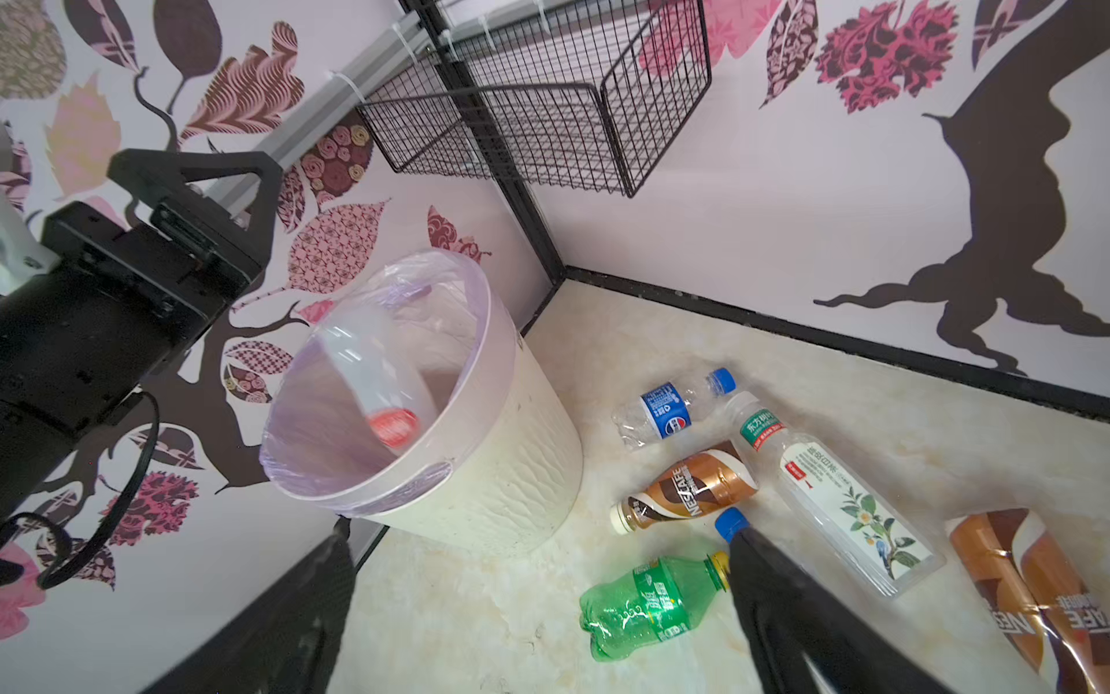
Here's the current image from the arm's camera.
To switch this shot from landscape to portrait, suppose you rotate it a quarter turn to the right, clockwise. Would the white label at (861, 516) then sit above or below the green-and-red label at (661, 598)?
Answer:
below
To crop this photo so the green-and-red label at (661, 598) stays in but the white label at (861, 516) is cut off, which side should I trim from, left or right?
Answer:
right
